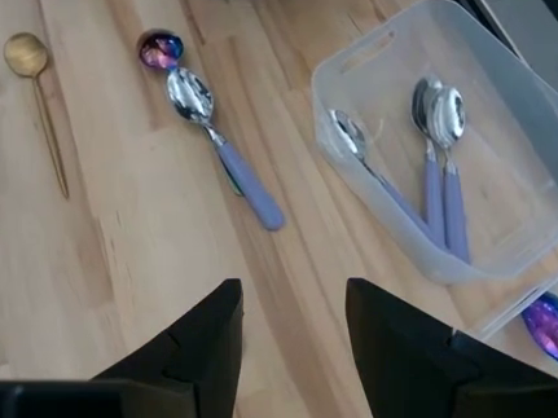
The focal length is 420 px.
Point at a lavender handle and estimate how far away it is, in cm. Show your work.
Position in the image: (262, 203)
Opposite edges: (223, 142), (278, 228)
Size in the image = sqrt((278 - 223)^2 + (228 - 142)^2) = 102 px
Actual size ≈ 9.0 cm
Distance from the camera = focal length * actual size / size in the image = 420 * 9.0 / 102 = 37.1 cm
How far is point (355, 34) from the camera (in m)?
0.415
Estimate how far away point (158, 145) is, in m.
0.380
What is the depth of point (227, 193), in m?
0.365
